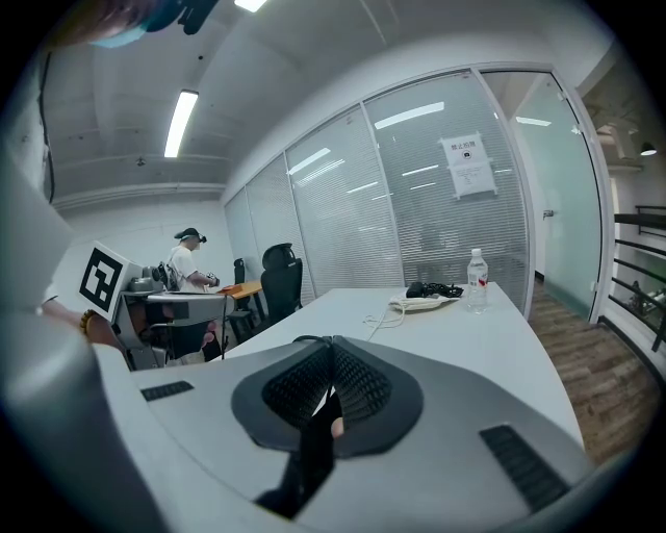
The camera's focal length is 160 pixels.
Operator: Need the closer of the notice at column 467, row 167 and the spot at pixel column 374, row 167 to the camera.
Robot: notice at column 467, row 167
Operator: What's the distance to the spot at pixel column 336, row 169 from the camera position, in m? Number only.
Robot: 1.424
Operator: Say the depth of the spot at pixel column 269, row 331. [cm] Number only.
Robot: 65.2
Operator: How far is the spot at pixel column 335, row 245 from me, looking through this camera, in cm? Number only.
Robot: 163.1
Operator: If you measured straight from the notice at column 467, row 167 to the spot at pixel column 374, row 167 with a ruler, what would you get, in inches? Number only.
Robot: 29.9
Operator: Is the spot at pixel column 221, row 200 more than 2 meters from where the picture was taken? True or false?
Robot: true
